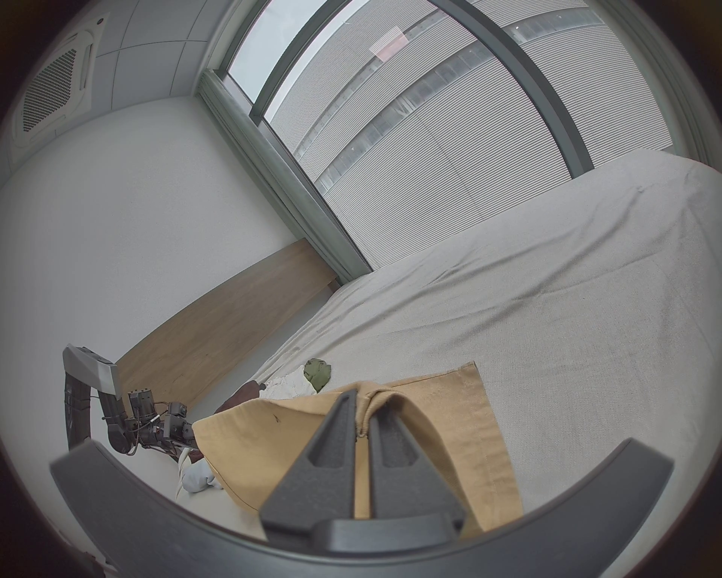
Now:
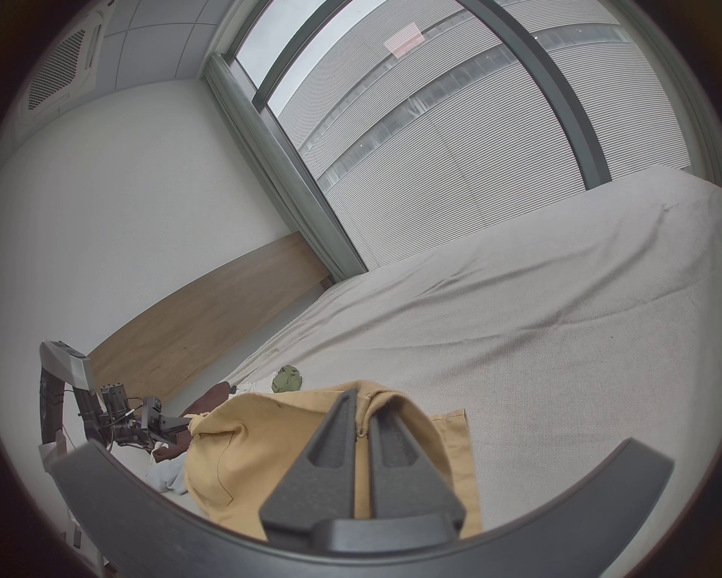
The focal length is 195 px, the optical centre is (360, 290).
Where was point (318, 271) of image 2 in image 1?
[326, 274]
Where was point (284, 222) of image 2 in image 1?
[289, 230]
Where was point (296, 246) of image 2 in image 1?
[302, 252]
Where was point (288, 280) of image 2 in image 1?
[298, 284]
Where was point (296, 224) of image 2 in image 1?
[302, 231]
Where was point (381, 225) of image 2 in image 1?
[382, 226]
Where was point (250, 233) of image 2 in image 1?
[258, 243]
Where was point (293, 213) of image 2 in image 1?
[298, 221]
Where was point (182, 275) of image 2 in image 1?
[198, 286]
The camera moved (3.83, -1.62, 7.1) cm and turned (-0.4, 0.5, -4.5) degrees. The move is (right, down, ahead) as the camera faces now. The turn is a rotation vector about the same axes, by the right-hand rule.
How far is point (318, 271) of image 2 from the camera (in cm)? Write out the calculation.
Same point in image 1: (326, 274)
Lens distortion: small
Without the rotation = (326, 274) rotated by (0.4, -0.5, 4.5) degrees = (326, 270)
Parallax in x = 326 - 318 = 8 px, too small to triangulate
Depth ≈ 133.5 cm
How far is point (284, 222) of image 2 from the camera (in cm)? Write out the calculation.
Same point in image 1: (289, 230)
Lens distortion: small
Without the rotation = (289, 230) rotated by (0.4, -0.5, 4.5) degrees = (292, 223)
Parallax in x = 292 - 284 = 8 px, too small to triangulate
Depth ≈ 132.6 cm
